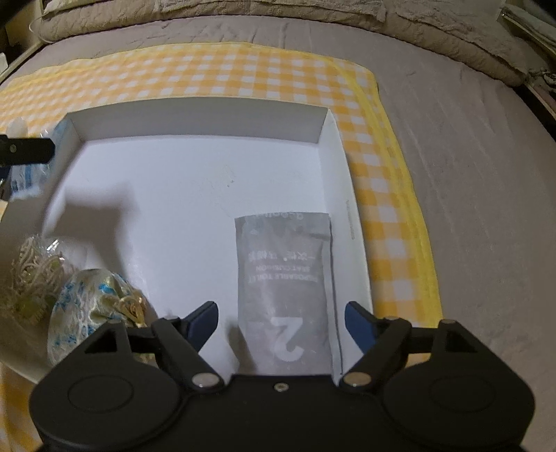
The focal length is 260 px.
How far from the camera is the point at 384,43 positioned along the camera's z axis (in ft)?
1.71

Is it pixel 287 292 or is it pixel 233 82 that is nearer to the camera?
pixel 287 292

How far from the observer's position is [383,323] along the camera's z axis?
0.304 feet

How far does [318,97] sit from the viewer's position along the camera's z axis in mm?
328

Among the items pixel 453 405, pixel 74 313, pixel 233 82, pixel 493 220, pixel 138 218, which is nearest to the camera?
pixel 453 405

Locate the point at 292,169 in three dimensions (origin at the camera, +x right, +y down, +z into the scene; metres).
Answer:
(0.008, -0.072, 0.250)

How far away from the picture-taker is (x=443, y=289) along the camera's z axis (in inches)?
8.33

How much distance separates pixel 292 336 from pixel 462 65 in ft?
3.30

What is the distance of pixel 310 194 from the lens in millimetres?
239

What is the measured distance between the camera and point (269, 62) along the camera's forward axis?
35.9cm

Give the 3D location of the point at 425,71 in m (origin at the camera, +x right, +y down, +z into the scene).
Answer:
(0.354, -0.426, 0.468)

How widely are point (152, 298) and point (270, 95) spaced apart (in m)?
0.29

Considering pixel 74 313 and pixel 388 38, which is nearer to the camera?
pixel 74 313

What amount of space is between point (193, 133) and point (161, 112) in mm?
44

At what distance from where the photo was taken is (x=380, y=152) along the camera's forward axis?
28.8 centimetres

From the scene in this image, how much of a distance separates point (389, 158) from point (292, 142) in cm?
12.0

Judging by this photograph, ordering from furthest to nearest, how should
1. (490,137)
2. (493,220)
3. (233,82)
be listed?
(490,137) > (233,82) > (493,220)

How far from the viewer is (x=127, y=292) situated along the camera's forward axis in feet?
0.47

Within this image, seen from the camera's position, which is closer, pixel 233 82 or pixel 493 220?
pixel 493 220

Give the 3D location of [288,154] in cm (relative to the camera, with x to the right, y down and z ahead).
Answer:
(0.5, -9.2, 25.9)

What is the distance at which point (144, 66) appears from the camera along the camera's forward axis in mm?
330

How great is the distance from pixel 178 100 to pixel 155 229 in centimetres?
13.6

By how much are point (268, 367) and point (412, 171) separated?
27.1cm
